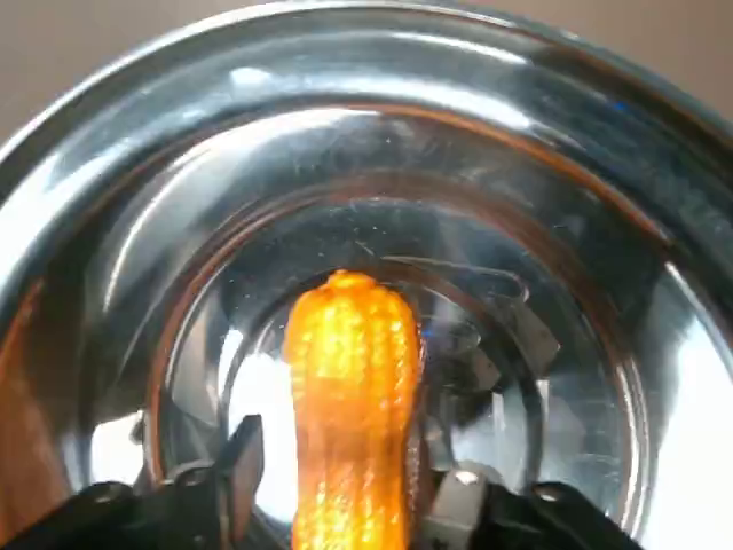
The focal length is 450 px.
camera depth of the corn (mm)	194
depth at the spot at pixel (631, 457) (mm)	238
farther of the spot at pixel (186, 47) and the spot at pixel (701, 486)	spot at pixel (701, 486)
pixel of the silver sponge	Silver sponge not found.
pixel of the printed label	Not visible.
